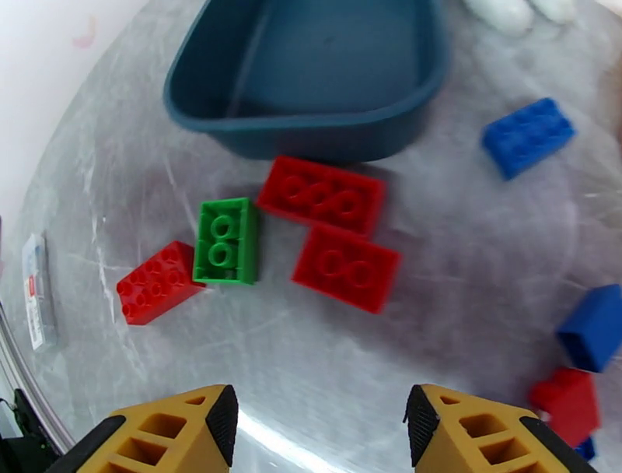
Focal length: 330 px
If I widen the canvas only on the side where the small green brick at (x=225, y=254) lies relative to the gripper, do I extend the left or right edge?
Left

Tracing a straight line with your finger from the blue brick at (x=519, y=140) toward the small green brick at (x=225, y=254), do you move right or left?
Left

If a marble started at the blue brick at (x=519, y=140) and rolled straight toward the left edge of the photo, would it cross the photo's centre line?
Yes

